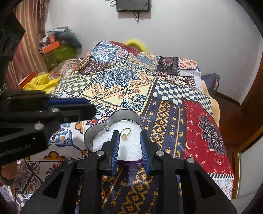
| the heart tin at (130, 115) observed depth | 18.3 cm. |
| deeper of the surface at (180, 152) and the bed at (164, 121) | The bed at (164, 121). |
| measured distance the bed at (164, 121) to the heart tin at (130, 115) | 7.2 cm. |
